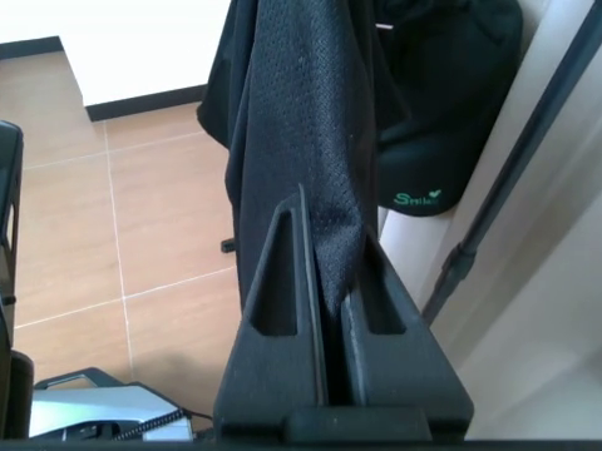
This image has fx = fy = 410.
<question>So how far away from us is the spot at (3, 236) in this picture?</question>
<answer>About 1.5 feet</answer>
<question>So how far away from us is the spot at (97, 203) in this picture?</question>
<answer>About 5.2 feet</answer>
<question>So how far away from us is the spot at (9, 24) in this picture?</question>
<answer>About 7.1 feet</answer>
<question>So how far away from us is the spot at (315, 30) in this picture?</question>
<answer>About 0.4 feet</answer>
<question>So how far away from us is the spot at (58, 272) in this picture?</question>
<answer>About 4.5 feet</answer>
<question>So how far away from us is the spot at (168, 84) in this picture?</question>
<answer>About 6.5 feet</answer>
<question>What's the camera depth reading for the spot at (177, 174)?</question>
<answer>About 5.6 feet</answer>
